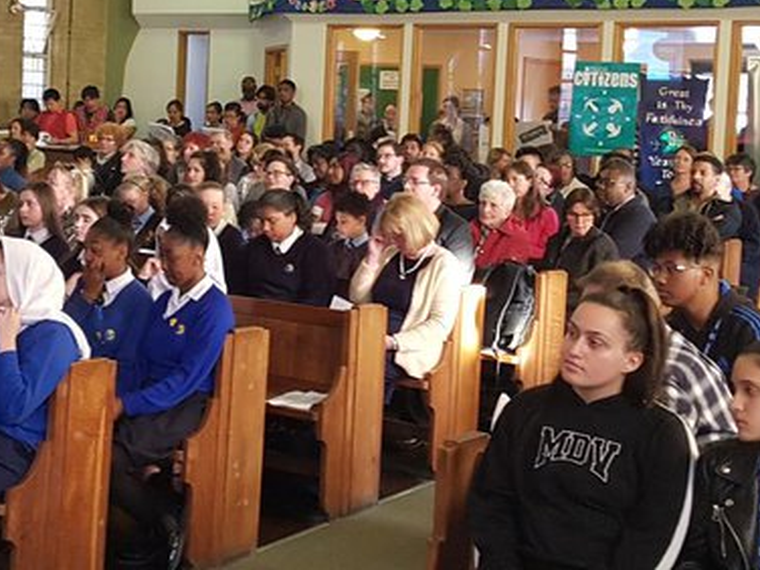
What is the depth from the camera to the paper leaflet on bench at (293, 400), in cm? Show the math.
Opposite edges: (267, 400), (323, 400)
Physical size across the line of sight: about 22.9 cm
Size in pixels = 323 - 267 = 56 px
Focal length: about 1460 px
Distance from the camera = focal length * physical size / size in pixels = 1460 * 22.9 / 56 = 597.0 cm
